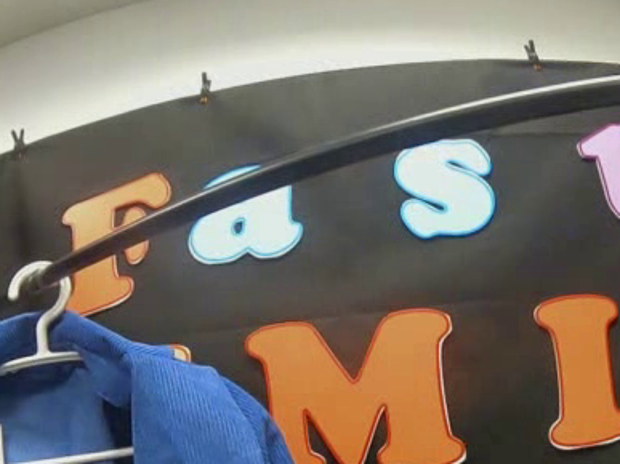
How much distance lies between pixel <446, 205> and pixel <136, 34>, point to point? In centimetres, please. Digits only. 121
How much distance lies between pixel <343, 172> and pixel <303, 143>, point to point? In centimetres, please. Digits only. 14
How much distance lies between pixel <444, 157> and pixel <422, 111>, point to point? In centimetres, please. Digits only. 18
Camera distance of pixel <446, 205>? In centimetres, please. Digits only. 104
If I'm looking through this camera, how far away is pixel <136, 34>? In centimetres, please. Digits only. 152
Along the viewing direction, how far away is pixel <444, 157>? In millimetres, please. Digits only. 1108
